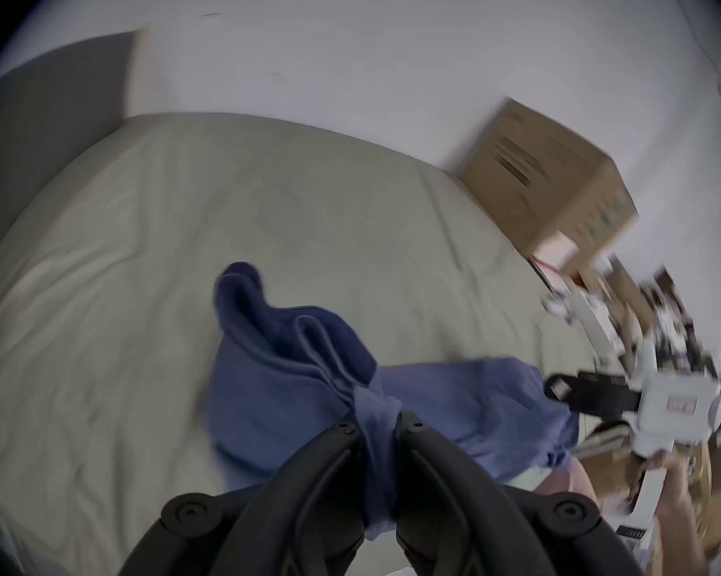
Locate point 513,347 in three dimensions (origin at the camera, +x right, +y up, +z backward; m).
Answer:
(0.291, -0.110, -0.419)

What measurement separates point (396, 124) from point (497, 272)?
749 millimetres

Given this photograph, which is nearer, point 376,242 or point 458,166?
point 376,242

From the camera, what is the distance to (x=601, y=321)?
627 mm

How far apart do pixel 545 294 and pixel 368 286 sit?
614 mm

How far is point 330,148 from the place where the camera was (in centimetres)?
72.5

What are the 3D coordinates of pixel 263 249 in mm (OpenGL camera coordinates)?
(-141, 57, -354)

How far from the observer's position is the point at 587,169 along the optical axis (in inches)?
21.14

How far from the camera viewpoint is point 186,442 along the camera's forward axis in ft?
0.553

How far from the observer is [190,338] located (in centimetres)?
23.4

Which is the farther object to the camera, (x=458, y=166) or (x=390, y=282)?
(x=458, y=166)

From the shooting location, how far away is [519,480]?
0.240m

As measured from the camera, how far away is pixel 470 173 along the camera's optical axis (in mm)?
1053

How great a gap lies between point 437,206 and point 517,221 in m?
0.357

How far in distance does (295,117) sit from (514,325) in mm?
993

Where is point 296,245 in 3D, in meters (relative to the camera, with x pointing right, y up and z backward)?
(-0.099, 0.066, -0.384)

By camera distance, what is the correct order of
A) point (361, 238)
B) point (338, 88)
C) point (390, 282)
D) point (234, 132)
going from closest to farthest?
point (390, 282) < point (361, 238) < point (234, 132) < point (338, 88)

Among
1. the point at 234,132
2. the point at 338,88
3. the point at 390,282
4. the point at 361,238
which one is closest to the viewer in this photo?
the point at 390,282

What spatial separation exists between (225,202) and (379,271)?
0.970 feet

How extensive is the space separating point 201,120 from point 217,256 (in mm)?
689

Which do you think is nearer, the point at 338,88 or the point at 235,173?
the point at 235,173

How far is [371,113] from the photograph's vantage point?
865mm

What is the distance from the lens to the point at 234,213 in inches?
15.09
